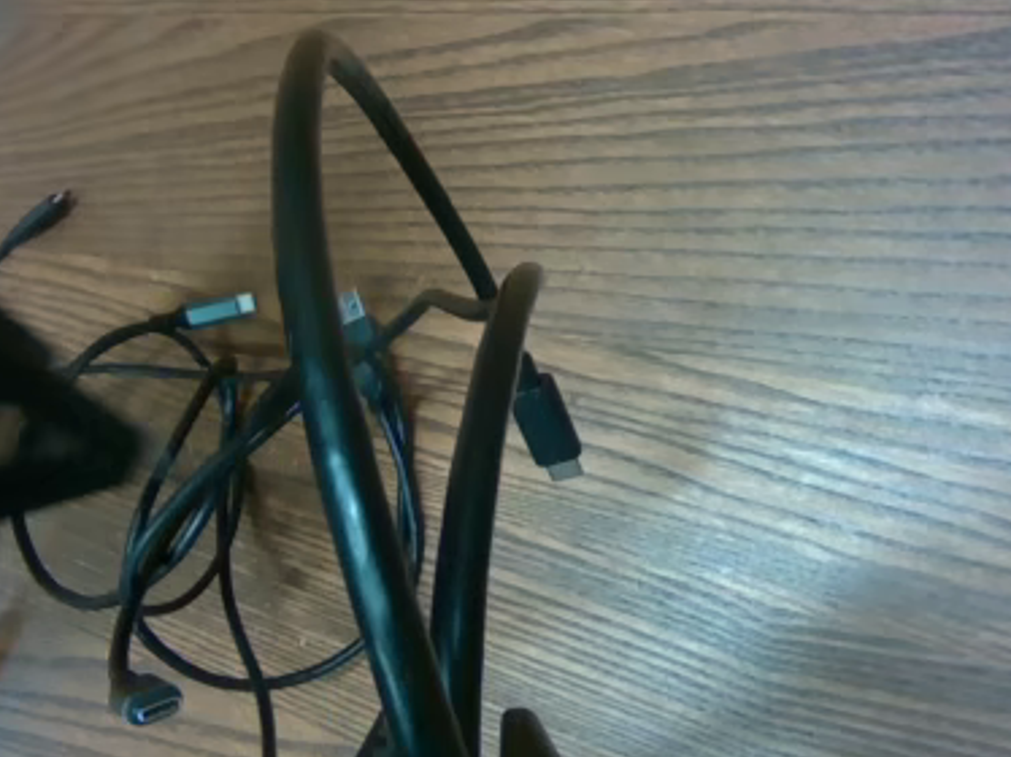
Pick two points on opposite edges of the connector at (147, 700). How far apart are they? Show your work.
Actual size ≈ 2.6 cm
Edges: (112, 700), (179, 700)
Size in the image = 179 − 112 = 67 px
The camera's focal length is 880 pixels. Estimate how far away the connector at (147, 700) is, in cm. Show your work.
Distance = focal length × actual size ÷ size in the image = 880 × 2.6 ÷ 67 = 34.1 cm
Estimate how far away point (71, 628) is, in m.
0.387
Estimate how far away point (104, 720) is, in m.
0.373
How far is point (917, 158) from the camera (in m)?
0.273
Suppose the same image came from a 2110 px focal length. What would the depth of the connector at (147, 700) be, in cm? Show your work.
Distance = focal length × actual size ÷ size in the image = 2110 × 2.6 ÷ 67 = 81.9 cm
